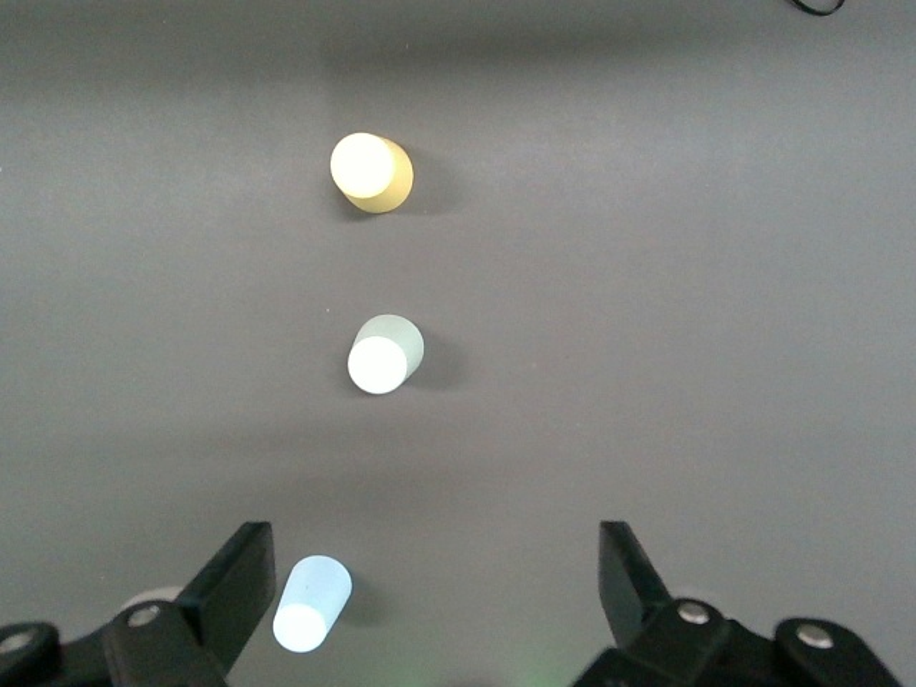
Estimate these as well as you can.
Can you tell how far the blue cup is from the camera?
approximately 58.4 centimetres
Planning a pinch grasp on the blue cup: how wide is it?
approximately 6.6 centimetres
